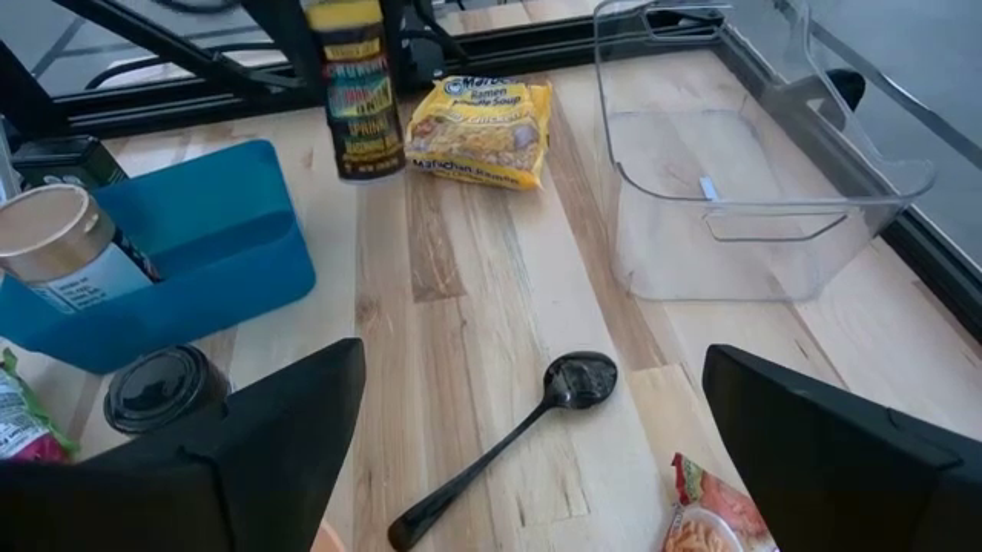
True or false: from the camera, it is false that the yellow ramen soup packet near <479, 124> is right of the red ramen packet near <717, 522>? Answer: True
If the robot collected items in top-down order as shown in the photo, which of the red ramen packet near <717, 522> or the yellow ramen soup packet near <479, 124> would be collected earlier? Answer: The yellow ramen soup packet
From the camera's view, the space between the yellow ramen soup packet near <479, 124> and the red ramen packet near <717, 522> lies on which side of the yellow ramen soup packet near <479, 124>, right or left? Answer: Right
